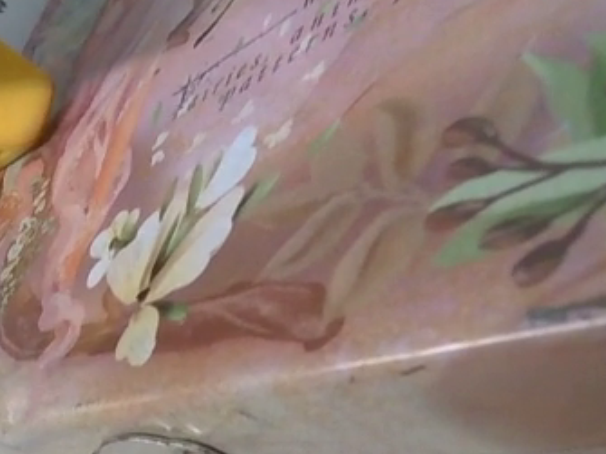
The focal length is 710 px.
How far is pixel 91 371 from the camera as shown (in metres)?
0.084

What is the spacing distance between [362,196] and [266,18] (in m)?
0.048

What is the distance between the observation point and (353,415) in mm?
61

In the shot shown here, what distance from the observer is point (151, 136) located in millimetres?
111

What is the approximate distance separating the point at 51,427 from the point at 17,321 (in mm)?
30

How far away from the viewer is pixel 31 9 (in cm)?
71.9

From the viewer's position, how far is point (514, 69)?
6.1 centimetres

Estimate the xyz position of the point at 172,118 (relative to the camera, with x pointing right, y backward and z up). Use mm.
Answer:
(-20, -109, 16)

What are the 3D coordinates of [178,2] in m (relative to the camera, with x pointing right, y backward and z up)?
(-0.024, -0.138, 0.042)

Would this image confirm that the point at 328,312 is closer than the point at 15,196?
Yes

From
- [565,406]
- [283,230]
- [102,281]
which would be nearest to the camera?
[565,406]

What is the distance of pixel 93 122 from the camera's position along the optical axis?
0.135 meters

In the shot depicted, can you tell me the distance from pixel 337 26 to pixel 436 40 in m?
0.019

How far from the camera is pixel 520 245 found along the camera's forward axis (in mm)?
50

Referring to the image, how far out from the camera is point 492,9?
0.067 m

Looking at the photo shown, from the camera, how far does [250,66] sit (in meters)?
0.099

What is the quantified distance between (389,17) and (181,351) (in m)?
0.042

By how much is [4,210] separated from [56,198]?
2.9cm

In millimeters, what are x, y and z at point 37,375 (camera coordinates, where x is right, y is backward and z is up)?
(-37, -94, -20)

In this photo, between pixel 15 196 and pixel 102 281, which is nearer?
pixel 102 281

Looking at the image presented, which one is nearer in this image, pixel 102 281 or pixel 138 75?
pixel 102 281

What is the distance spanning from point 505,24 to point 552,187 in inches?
0.81

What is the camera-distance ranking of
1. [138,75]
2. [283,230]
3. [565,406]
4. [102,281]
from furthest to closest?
[138,75]
[102,281]
[283,230]
[565,406]
